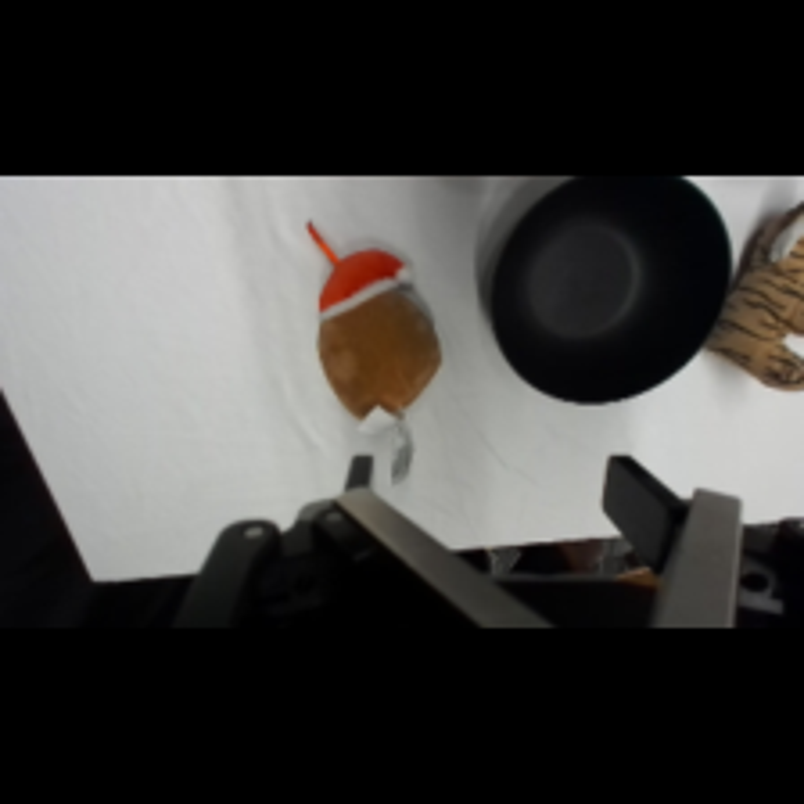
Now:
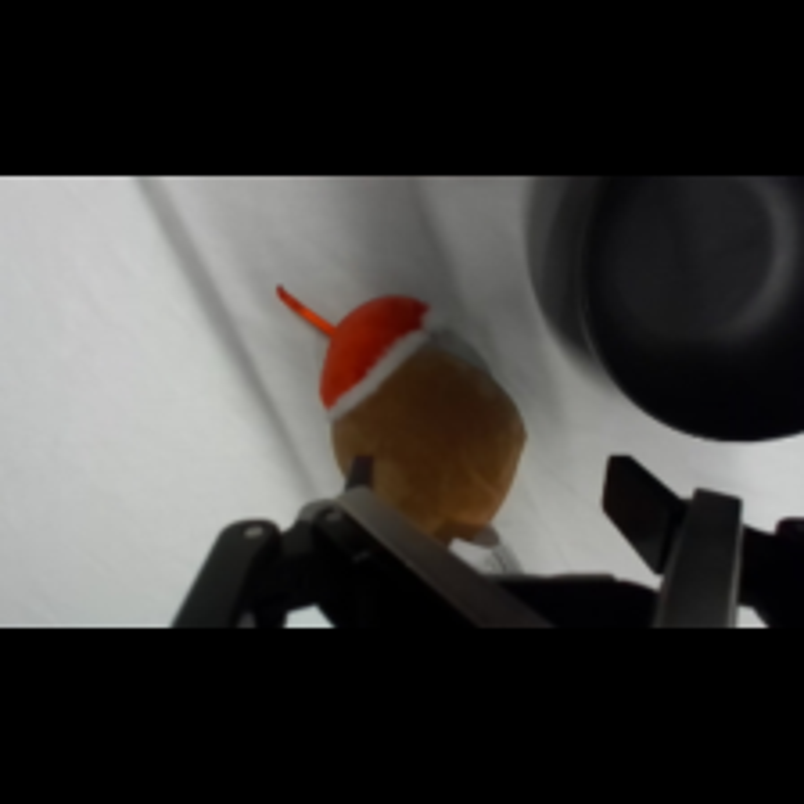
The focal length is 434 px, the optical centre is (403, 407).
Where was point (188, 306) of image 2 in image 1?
[241, 217]
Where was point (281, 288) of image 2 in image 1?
[310, 224]
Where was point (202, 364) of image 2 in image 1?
[241, 259]
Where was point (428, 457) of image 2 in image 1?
[375, 355]
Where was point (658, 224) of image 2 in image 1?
[561, 254]
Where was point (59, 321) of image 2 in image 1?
[146, 200]
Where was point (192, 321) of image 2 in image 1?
[241, 227]
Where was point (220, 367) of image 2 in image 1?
[253, 266]
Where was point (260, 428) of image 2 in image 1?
[269, 316]
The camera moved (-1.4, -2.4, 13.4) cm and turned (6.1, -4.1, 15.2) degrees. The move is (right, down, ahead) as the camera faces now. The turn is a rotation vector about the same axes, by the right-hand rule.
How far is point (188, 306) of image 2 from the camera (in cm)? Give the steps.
Same point in image 1: (241, 217)
Lens distortion: small
Corrected for the turn = (241, 217) rotated by (-6.1, 4.1, -15.2) degrees = (245, 315)
Disparity in x = 245 − 188 = 57 px
Pixels from centre = 245 − 403 = -158 px
Depth = (focal length × move right − pixels from centre × move ahead) ÷ disparity = (434 × (-1.4) − (-158) × 13.4) ÷ 57 = (-607.6 − (-2117.2)) ÷ 57 = 1509.6 ÷ 57 = 26.5 cm
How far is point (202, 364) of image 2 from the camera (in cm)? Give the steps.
Same point in image 1: (241, 259)
Lens distortion: small
Corrected for the turn = (241, 259) rotated by (-6.1, 4.1, -15.2) degrees = (253, 352)
Disparity in x = 253 − 202 = 51 px
Pixels from centre = 253 − 403 = -150 px
Depth = (focal length × move right − pixels from centre × move ahead) ÷ disparity = (434 × (-1.4) − (-150) × 13.4) ÷ 51 = (-607.6 − (-2010)) ÷ 51 = 1402.4 ÷ 51 = 27.5 cm
